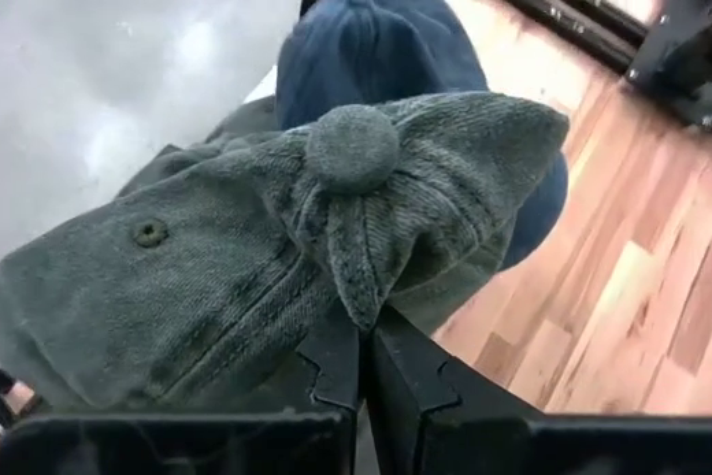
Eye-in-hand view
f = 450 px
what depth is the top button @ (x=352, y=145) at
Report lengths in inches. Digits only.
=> 3.7
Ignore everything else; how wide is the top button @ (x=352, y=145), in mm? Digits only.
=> 20
